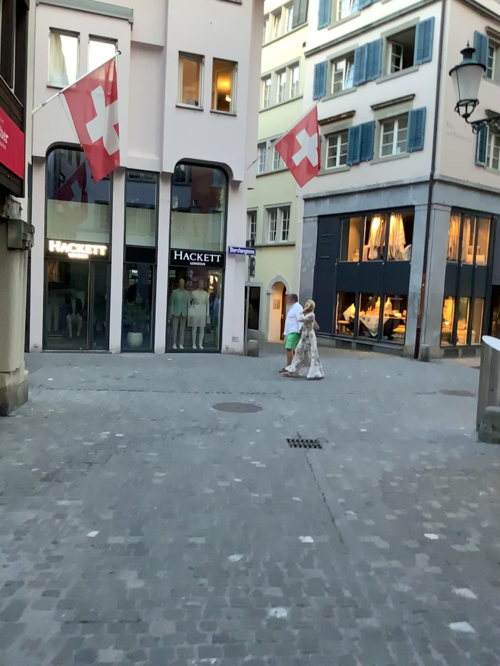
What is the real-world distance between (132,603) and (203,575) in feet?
1.44

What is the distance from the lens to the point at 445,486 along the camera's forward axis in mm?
4703

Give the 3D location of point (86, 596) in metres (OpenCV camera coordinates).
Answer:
(-0.77, 1.28, 2.61)

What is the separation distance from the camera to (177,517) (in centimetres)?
370

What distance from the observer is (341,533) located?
142 inches

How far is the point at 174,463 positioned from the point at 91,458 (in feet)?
2.49

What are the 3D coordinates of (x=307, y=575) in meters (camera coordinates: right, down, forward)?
(0.31, 1.34, 2.98)

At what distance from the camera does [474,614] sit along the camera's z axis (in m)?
2.66

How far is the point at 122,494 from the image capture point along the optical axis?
4090mm

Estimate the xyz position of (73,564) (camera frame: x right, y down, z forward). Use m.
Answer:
(-0.93, 1.26, 2.92)

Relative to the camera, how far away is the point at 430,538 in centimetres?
359

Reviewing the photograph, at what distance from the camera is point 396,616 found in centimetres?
261

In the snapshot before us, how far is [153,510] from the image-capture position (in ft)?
12.5

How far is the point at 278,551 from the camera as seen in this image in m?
3.26
